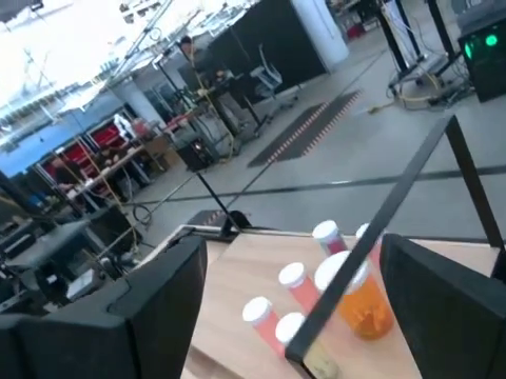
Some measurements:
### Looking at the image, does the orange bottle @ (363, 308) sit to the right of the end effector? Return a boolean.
True

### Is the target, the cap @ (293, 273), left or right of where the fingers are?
right

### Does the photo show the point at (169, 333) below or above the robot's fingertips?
Below

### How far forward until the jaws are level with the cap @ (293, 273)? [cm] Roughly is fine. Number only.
17

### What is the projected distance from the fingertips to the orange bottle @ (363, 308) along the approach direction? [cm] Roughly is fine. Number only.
12

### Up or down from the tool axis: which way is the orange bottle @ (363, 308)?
down

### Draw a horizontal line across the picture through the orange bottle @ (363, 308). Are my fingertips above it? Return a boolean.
True

